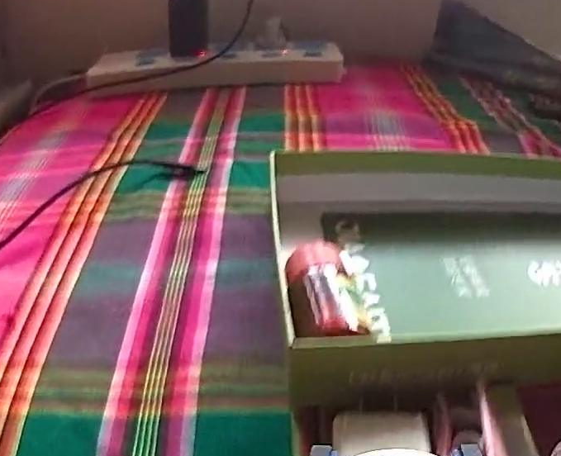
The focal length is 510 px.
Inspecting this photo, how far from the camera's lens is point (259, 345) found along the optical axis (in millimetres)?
212

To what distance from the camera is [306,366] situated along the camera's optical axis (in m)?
0.171

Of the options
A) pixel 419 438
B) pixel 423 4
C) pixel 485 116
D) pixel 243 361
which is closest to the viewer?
pixel 419 438

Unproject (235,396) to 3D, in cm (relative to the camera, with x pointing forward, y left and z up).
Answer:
(19.0, 1.9, -6.4)

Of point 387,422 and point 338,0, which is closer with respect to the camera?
point 387,422

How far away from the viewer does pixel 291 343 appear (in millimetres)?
165

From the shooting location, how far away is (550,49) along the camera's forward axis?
21.87 inches

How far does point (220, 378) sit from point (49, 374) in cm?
7.8

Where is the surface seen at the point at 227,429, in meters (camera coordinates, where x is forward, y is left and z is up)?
(0.178, 0.022, -0.073)

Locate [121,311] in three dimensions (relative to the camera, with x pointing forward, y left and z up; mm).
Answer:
(232, 77, -36)

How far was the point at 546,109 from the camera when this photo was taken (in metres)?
0.470

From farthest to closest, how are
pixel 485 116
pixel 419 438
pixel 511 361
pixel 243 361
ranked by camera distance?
pixel 485 116 → pixel 243 361 → pixel 511 361 → pixel 419 438

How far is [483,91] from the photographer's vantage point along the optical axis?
0.512m

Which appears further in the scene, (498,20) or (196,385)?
(498,20)

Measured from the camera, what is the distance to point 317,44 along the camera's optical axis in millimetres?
525

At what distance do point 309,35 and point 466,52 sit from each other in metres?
0.184

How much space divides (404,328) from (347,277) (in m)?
0.039

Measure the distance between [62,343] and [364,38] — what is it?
0.490 m

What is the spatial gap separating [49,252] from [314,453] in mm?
221

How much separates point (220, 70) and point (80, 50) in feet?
0.712

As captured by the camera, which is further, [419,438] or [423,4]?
[423,4]

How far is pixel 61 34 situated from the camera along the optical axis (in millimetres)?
554

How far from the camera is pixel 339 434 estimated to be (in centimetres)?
15.6
